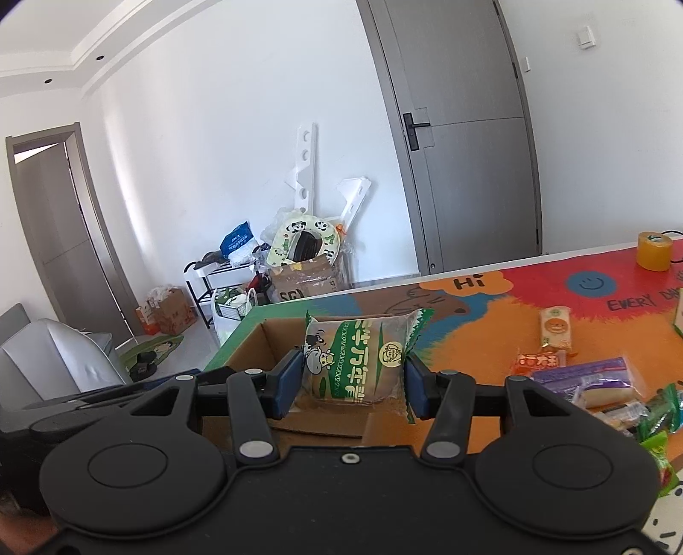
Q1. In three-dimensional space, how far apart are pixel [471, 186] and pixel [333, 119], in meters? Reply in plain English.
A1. Looks like 0.90 metres.

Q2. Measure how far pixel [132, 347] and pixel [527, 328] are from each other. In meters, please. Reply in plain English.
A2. My estimate is 2.82 metres.

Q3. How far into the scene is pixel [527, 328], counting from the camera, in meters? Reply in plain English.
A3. It's roughly 0.37 metres from the lens.

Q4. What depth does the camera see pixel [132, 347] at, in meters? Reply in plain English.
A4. 2.21 metres.

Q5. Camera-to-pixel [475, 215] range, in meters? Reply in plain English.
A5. 1.82 metres or so.

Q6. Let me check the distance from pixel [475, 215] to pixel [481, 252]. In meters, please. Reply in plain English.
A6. Close to 0.25 metres.

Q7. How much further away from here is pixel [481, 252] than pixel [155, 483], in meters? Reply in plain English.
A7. 1.87 metres behind.

